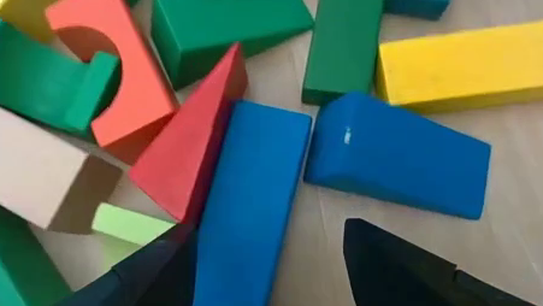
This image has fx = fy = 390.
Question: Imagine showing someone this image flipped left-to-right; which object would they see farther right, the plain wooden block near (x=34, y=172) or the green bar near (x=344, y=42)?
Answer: the plain wooden block

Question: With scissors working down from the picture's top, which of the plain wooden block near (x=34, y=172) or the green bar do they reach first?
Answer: the green bar

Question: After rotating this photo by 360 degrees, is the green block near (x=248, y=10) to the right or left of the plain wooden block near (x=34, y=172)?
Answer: right

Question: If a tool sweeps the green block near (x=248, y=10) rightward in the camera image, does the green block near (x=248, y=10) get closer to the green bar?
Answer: yes

